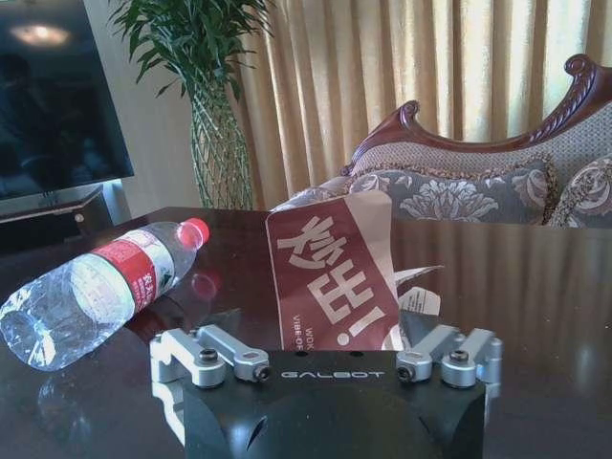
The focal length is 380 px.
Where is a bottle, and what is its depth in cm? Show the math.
Location: (96, 288)
Opposite edges: (88, 253), (128, 320)
Span in the image = sqrt((128 - 88)**2 + (320 - 253)**2) = 78 px
Real span ~ 6.1 cm
Distance = focal length * real span / span in the image = 380 * 6.1 / 78 = 29.7 cm
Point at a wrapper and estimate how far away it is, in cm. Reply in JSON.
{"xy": [335, 278], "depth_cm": 21.2}
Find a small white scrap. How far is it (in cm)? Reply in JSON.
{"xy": [421, 301], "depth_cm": 27.1}
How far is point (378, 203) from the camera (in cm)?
19.8
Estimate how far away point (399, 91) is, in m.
2.06
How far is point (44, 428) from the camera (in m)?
0.21
